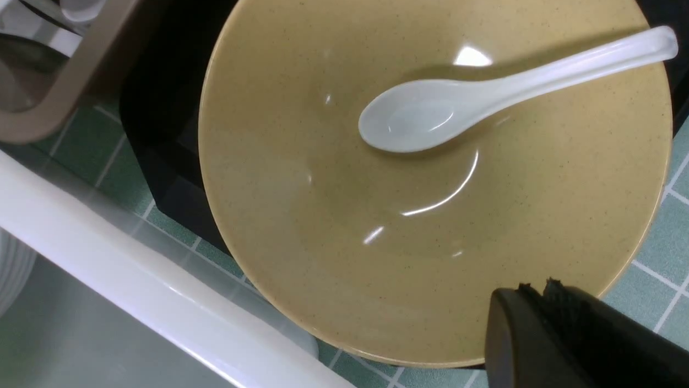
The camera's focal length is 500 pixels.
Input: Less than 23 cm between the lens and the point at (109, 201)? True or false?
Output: false
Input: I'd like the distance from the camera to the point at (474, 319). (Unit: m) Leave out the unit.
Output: 0.251
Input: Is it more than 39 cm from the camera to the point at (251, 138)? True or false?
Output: false
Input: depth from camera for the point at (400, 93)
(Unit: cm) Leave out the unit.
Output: 29.7
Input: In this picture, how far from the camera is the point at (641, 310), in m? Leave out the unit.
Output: 0.315
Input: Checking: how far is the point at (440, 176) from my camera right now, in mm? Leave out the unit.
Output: 312
